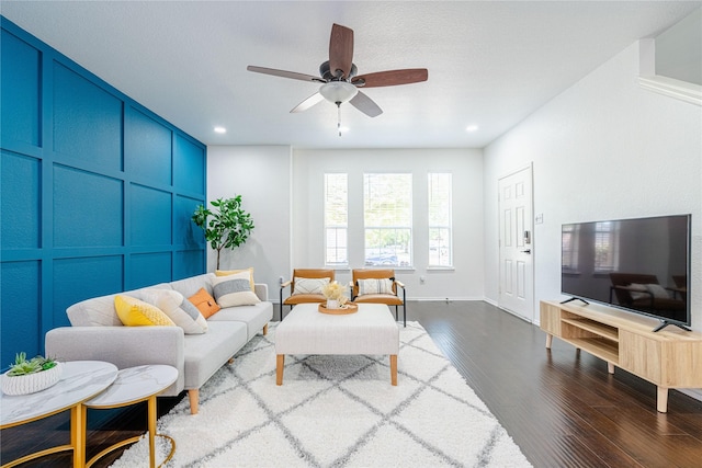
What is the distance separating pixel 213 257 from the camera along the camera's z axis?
18.2 ft

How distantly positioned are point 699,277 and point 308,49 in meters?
3.55

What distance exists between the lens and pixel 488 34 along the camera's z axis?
8.32ft

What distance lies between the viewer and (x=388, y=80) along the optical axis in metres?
2.51

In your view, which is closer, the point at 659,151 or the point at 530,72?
the point at 659,151

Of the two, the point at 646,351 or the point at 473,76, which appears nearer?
the point at 646,351

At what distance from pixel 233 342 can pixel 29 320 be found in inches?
65.3

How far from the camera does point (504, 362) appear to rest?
3006 millimetres

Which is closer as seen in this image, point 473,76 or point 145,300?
point 145,300

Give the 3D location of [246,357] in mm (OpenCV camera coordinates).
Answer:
(-1048, 1240, 3090)

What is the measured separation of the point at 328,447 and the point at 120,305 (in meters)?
1.74

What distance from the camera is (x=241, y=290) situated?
11.8 ft

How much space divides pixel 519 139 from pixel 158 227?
535 cm

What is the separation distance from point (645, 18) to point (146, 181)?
5257 millimetres

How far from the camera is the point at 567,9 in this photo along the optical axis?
2256 millimetres

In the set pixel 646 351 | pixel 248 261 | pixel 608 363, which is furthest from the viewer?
pixel 248 261

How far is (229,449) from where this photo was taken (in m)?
1.75

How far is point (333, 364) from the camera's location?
2.94 metres

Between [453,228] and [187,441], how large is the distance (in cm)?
525

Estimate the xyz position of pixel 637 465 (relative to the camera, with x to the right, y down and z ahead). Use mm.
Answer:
(1525, 1231, 1643)

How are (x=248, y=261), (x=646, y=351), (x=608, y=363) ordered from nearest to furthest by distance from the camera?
(x=646, y=351), (x=608, y=363), (x=248, y=261)

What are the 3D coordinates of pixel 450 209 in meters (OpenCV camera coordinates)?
(1.93, -0.47, 6.00)

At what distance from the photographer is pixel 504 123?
4.59 m
